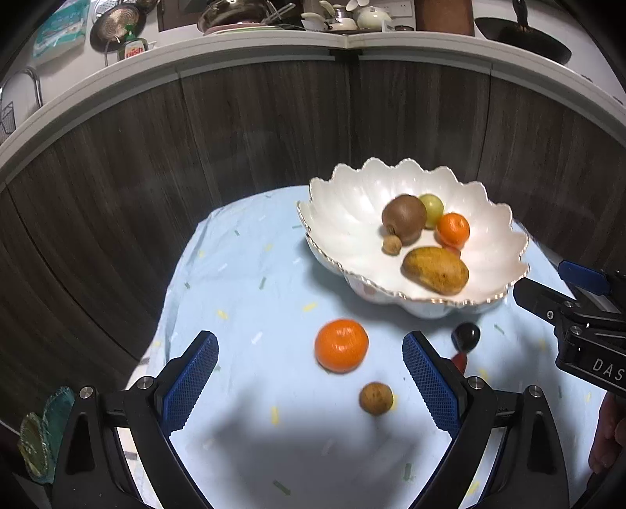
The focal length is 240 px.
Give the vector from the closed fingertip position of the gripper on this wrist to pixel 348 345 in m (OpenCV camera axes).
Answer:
(0.029, 0.027, 0.050)

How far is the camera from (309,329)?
22.8cm

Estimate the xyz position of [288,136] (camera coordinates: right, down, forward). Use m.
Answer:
(-0.054, -0.313, 0.515)

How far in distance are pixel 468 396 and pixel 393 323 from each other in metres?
0.167

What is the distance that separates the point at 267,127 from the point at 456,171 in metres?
0.443

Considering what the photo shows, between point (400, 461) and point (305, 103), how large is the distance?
658mm

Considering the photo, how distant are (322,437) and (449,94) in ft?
2.004

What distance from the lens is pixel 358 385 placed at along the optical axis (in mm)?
184

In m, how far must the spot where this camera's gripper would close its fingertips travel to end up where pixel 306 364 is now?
0.088

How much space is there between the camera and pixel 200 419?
0.161m

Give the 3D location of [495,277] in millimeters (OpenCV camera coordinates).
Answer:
(212, 12, 217)

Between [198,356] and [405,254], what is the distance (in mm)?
236

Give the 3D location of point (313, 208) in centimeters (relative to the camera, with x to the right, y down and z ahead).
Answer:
(0.3, -7.0, 28.4)

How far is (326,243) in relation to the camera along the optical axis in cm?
27.2

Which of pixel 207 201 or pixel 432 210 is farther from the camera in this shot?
pixel 207 201

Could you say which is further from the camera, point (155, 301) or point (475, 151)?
point (155, 301)

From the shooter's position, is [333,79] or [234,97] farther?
[333,79]

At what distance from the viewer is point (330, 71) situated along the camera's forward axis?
1.546ft

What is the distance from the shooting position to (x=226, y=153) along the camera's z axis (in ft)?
1.451

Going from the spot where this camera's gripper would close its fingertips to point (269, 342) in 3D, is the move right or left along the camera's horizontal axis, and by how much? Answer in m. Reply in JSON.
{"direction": "left", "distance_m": 0.039}

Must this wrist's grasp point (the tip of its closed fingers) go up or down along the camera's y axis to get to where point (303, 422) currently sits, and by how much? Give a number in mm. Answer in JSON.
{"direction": "down", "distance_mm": 89}

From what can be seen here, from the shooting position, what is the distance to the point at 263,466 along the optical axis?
13.5 centimetres

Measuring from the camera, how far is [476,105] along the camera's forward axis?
0.321m

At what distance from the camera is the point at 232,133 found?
1.396 feet

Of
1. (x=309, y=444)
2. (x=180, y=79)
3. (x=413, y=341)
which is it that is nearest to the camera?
(x=413, y=341)

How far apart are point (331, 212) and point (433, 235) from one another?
146mm

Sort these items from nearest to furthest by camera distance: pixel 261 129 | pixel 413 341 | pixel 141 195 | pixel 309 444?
pixel 413 341 < pixel 309 444 < pixel 141 195 < pixel 261 129
